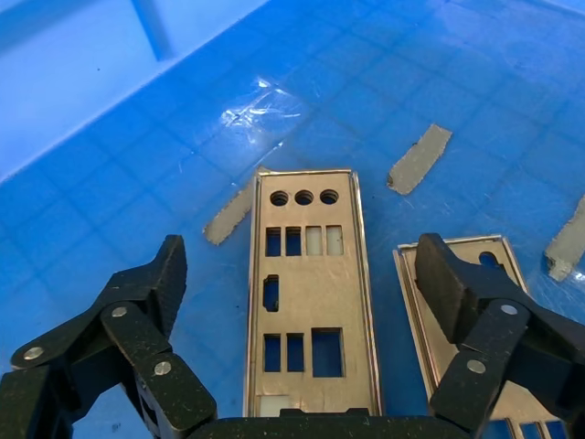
The photo places the spot at (406, 193) at a depth of 19.4cm.
The estimated distance from the spot at (537, 142) to the spot at (89, 113) is 24.8cm.
The photo places the spot at (94, 354) at a depth of 9.8cm.
The distance from the camera to the spot at (326, 366) comes out to 15.3cm.
The z-distance from the camera to the spot at (534, 256) is 17.2cm.
Between the spot at (94, 354) and the spot at (406, 193), the distance is 15.0cm.
